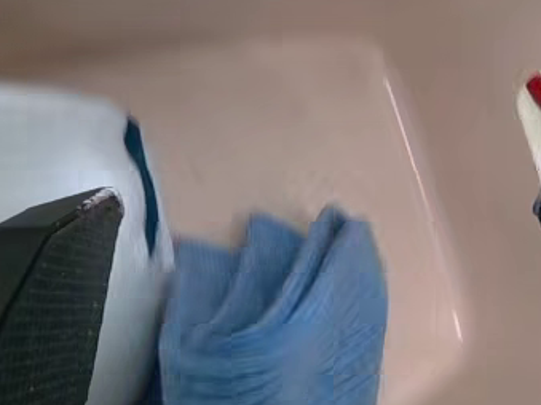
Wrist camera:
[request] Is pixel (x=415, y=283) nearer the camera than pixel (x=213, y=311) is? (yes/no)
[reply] no
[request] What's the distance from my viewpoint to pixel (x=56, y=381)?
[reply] ~7.8 cm
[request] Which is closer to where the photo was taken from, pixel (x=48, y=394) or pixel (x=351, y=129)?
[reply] pixel (x=48, y=394)
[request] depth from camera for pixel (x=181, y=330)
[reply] ~14.8 cm
